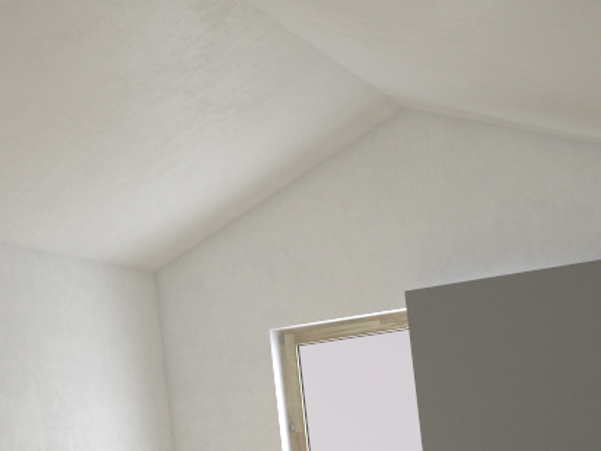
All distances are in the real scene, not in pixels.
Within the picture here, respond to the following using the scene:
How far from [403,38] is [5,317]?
133 inches

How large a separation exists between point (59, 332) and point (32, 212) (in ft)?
3.44

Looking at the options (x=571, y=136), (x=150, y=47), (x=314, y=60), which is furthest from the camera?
(x=571, y=136)

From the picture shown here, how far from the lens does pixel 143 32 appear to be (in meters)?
7.53

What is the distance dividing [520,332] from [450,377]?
62cm

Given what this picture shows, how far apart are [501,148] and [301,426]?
8.98 feet

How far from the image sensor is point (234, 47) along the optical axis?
26.7 feet

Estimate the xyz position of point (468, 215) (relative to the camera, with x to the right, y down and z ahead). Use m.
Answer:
(1.29, -0.07, 9.95)

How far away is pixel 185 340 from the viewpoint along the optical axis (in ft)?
35.4

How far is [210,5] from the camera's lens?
7.59m

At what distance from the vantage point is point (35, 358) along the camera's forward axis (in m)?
9.19

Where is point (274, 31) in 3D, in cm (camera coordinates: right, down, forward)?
(-15, -116, 821)

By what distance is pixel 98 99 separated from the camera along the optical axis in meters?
7.97

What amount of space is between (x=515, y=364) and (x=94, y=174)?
3248 mm

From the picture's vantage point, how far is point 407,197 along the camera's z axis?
10.2 metres

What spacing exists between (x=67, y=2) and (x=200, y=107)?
1843 millimetres

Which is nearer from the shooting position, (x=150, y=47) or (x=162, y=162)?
(x=150, y=47)

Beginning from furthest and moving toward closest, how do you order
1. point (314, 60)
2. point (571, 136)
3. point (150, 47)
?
point (571, 136)
point (314, 60)
point (150, 47)

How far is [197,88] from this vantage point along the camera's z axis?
8.40 metres

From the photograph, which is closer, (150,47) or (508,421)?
(150,47)

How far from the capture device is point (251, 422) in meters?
10.5

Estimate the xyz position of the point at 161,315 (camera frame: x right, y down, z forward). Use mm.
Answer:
(-1161, 761, 10912)
